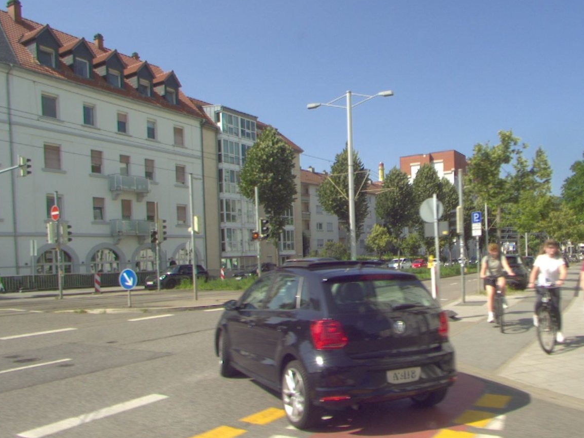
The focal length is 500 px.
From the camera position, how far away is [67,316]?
1361 cm

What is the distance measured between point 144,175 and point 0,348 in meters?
35.3

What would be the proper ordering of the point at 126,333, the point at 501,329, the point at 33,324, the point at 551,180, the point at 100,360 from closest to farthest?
the point at 100,360 < the point at 501,329 < the point at 126,333 < the point at 33,324 < the point at 551,180

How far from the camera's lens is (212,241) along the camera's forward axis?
48.9m

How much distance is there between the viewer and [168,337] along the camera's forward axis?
9988mm

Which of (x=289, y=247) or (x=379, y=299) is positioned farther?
(x=289, y=247)

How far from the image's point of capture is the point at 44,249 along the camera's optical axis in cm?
3642

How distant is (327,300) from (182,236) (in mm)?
42811

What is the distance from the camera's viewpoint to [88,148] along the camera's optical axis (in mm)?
39642

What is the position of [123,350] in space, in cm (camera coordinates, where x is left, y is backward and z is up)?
(283, -871, -216)

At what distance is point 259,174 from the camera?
32.1 m

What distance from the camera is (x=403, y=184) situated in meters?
50.4

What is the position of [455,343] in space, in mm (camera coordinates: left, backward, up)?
(-1584, -4629, -1152)

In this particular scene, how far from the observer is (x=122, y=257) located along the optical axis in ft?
135

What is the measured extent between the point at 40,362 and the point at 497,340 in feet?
25.3

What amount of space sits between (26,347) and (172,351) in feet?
8.80

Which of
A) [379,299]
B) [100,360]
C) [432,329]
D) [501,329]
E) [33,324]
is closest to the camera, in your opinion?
[432,329]

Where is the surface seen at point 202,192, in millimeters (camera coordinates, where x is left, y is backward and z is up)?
(8200, -48350, 2339)

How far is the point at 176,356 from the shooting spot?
8177 mm

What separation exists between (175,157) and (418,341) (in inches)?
1720

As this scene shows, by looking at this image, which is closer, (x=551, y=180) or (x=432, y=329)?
(x=432, y=329)

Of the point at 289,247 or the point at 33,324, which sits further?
the point at 289,247

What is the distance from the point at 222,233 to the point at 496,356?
143ft
